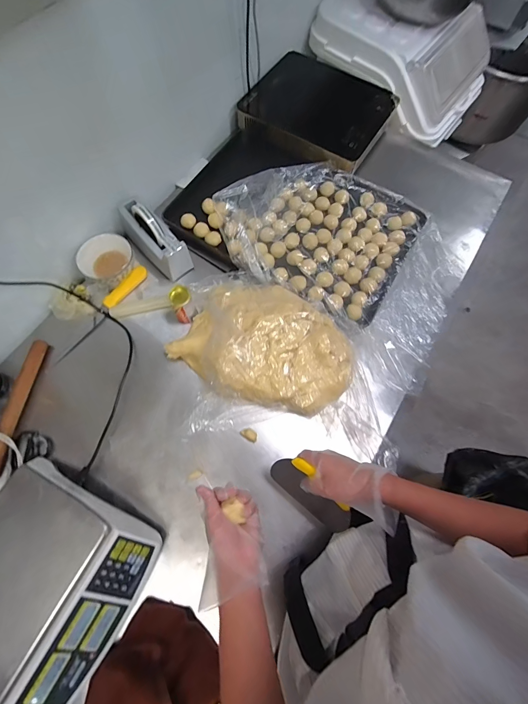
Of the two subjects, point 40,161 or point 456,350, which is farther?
point 456,350

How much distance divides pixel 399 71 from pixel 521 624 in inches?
55.68

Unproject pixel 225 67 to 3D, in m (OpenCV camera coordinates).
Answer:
(-0.105, -0.788, 0.863)

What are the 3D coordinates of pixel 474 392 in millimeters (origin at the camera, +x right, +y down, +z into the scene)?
(1049, 202, 1563)

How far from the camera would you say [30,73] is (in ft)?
1.864

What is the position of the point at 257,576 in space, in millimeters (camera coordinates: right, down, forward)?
(-9, 311, 436)

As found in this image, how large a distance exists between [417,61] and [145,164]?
0.946 metres

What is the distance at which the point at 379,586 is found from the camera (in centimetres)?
39.6

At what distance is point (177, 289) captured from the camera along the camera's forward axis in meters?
0.688

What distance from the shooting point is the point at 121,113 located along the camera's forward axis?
2.308 ft

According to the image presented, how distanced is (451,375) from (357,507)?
1.351 meters

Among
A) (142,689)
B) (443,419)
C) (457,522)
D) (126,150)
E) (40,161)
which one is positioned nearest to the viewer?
(457,522)

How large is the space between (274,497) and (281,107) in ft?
3.915

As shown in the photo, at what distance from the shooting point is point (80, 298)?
74.1 cm

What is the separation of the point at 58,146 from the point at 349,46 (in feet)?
3.406

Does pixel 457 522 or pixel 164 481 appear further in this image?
pixel 164 481

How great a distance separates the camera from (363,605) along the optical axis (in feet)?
1.277

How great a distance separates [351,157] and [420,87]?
1.584ft

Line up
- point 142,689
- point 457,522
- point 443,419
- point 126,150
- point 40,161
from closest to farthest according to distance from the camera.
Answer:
1. point 457,522
2. point 142,689
3. point 40,161
4. point 126,150
5. point 443,419

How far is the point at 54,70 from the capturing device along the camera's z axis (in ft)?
1.924

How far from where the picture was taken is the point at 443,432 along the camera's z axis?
1519mm

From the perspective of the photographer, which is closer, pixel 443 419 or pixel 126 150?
pixel 126 150

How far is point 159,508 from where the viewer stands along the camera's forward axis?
25.23 inches
